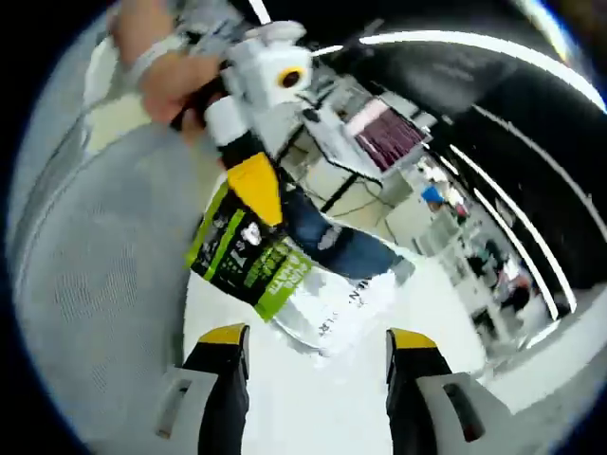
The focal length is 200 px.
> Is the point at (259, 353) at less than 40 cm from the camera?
yes
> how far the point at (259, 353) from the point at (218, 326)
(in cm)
6.1 cm
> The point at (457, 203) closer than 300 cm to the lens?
no
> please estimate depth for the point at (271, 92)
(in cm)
14.3 cm
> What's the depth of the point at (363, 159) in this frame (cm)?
67.1 cm
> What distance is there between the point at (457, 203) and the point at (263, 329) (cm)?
604.6 cm
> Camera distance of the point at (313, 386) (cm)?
21.9 cm
